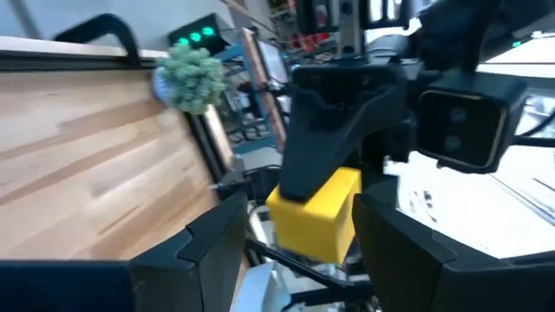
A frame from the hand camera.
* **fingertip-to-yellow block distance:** 0.3 inches.
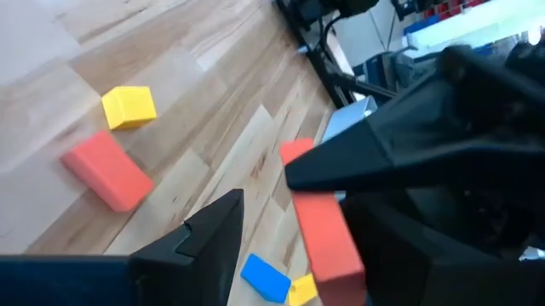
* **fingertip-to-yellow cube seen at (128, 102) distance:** 7.6 inches.
